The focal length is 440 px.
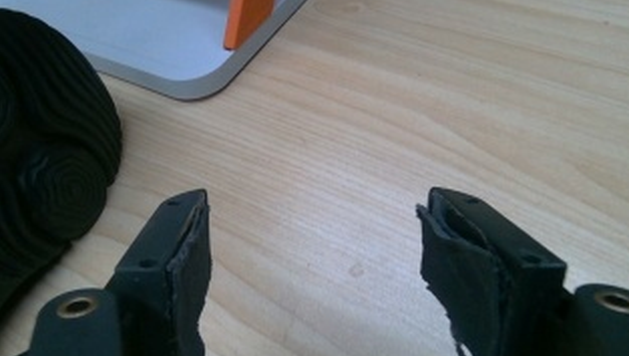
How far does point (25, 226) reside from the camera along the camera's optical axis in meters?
0.150

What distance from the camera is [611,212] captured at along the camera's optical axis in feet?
0.572

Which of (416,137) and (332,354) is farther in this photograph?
(416,137)

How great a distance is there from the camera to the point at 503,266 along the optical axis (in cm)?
7.5

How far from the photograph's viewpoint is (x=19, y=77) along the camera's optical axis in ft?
0.484

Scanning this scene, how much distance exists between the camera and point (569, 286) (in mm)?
158

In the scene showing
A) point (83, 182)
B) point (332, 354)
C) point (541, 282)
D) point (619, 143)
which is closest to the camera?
point (541, 282)

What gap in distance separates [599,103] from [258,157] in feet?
0.513

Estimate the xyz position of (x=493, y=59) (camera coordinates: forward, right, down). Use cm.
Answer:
(22.9, 8.9, -6.0)

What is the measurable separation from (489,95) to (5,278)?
217mm

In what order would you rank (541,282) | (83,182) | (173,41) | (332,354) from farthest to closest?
(173,41) → (83,182) → (332,354) → (541,282)

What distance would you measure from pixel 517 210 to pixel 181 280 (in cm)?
14.5

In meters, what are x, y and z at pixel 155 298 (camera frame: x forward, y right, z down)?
(0.068, -0.025, 0.019)

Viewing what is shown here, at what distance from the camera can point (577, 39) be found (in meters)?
0.234

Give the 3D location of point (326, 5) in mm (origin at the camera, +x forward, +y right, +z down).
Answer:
(267, 7, -104)

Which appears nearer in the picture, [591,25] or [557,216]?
[557,216]

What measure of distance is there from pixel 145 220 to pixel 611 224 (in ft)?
0.603

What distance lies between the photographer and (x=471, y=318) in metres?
0.084

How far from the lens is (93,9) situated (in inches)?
10.43

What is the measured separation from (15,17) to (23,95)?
0.029 m

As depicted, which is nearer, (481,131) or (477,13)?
(481,131)

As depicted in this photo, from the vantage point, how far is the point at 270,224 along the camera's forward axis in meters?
0.178

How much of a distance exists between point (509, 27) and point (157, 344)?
242 mm
